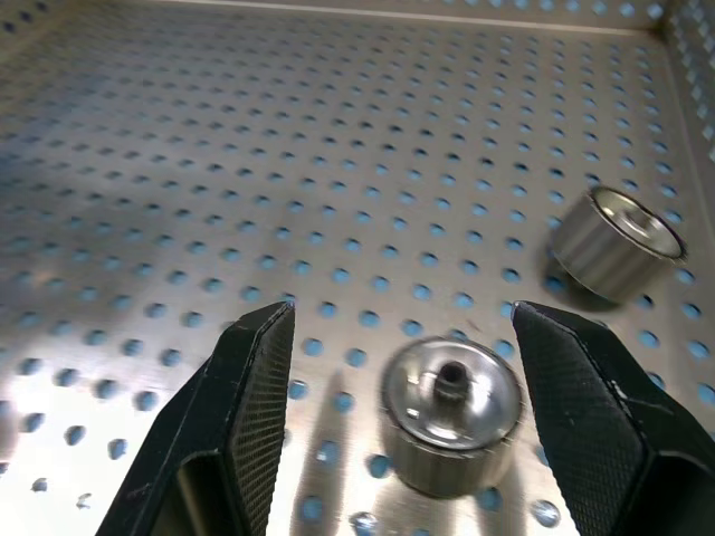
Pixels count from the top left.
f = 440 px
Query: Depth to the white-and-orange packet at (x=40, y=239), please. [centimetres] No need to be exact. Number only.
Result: white-and-orange packet not found
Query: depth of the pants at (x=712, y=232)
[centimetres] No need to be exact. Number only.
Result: not in frame
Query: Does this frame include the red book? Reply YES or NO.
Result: NO
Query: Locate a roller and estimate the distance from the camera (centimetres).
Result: (x=451, y=411), 12cm
